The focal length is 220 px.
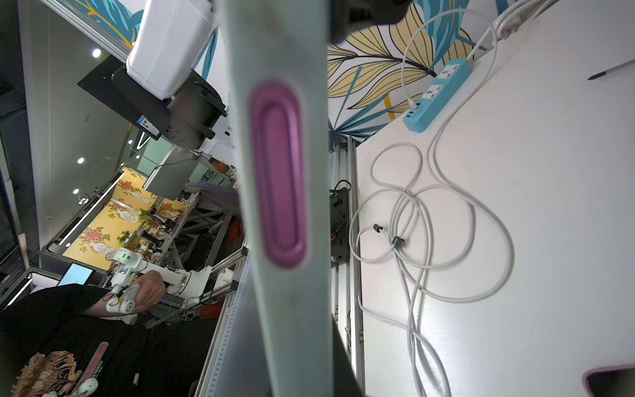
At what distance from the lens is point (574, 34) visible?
13.71 inches

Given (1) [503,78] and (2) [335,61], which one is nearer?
(1) [503,78]

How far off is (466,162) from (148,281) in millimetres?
1043

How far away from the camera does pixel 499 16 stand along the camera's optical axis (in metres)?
0.443

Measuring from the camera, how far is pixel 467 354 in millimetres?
259

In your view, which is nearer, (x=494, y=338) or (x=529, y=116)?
(x=494, y=338)

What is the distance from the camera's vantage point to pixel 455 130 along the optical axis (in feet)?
1.400

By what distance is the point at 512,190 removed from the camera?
1.009ft

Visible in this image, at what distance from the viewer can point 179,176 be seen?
91.8 cm

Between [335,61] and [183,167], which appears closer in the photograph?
[335,61]

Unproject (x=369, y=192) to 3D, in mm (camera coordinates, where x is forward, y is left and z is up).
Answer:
(525, -136, 7)

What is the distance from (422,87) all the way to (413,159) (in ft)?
0.836

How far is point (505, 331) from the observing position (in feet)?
0.804

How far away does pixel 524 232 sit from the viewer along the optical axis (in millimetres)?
275

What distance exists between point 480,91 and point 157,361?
128.2 cm

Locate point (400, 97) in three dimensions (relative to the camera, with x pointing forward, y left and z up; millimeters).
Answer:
(627, -249, 257)

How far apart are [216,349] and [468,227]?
0.746 meters
